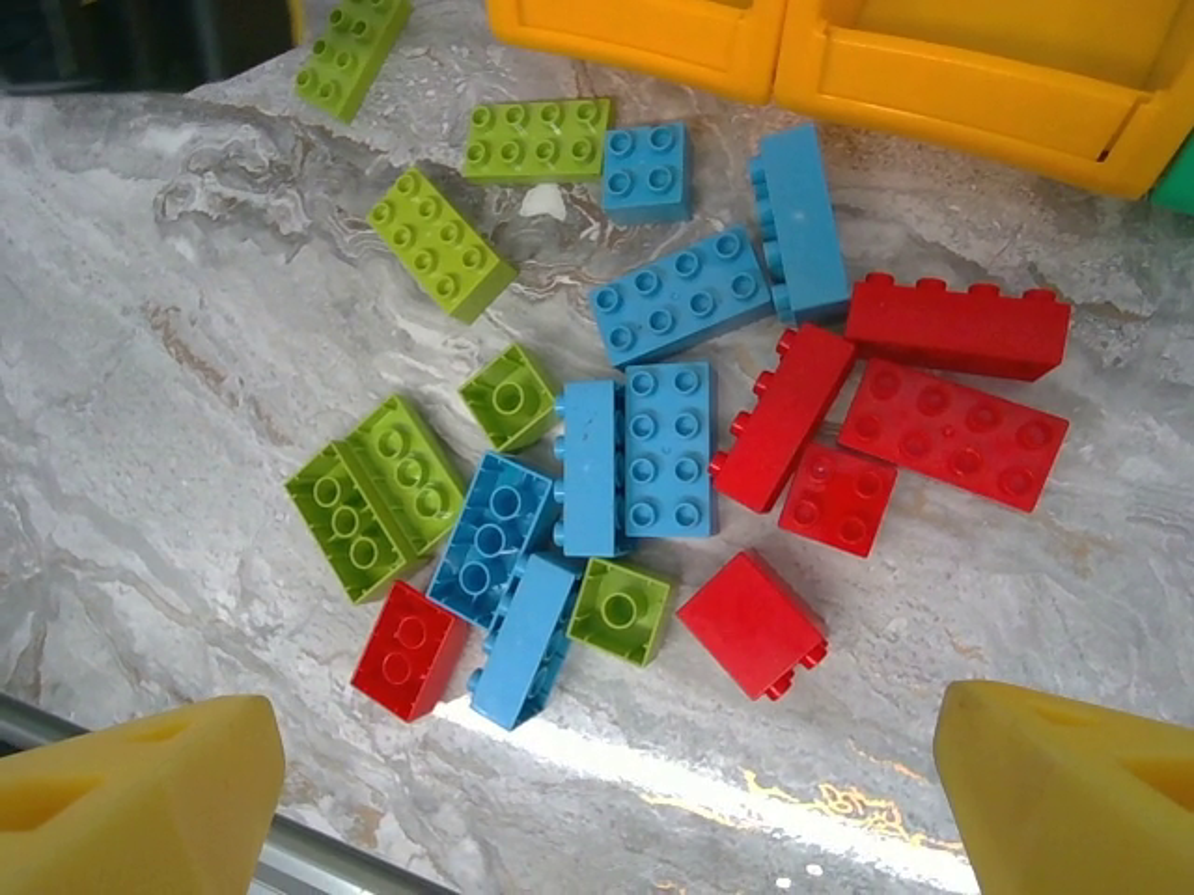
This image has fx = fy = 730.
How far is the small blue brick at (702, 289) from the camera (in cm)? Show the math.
Actual size ≈ 6.2 cm
Opposite edges: (602, 331), (759, 267)
Size in pixels = √((759 − 602)² + (331 − 267)²) = 170 px
Depth = focal length × actual size ÷ size in pixels = 730 × 6.2 ÷ 170 = 26.6 cm
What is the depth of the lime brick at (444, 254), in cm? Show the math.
Actual size ≈ 6.6 cm
Opposite edges: (387, 194), (489, 301)
Size in pixels = √((489 − 387)² + (301 − 194)²) = 148 px
Depth = focal length × actual size ÷ size in pixels = 730 × 6.6 ÷ 148 = 32.6 cm
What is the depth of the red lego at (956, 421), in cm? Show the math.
Actual size ≈ 3.1 cm
Opposite edges: (937, 477), (968, 388)
Size in pixels = √((968 − 937)² + (477 − 388)²) = 94 px
Depth = focal length × actual size ÷ size in pixels = 730 × 3.1 ÷ 94 = 24.1 cm
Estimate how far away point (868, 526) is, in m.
0.243
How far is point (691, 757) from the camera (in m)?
0.273
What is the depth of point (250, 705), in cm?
8.7
